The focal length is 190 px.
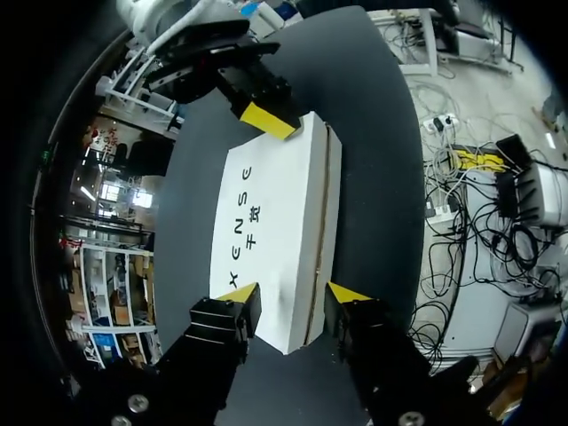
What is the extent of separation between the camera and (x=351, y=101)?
187 mm

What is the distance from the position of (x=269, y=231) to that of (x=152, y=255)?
8.690 ft

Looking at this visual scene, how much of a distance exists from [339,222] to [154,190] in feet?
13.942

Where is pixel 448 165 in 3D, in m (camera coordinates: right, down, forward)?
(0.741, -0.256, 0.627)

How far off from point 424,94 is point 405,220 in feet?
3.925

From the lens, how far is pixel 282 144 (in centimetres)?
16.3

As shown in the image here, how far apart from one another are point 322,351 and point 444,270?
790 mm

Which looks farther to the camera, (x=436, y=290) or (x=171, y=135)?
(x=171, y=135)

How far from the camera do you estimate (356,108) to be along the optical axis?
182 millimetres

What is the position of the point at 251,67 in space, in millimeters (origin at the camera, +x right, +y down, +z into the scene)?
(-35, -129, 118)

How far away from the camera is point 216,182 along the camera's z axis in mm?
322

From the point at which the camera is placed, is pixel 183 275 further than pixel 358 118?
Yes

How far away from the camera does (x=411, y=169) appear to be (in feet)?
0.468

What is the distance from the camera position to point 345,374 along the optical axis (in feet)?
0.465

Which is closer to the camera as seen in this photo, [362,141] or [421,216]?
[421,216]

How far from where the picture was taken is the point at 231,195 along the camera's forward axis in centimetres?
19.7

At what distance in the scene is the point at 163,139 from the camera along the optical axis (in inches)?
56.44

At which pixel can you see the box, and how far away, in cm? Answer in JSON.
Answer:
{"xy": [274, 222], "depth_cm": 14.9}
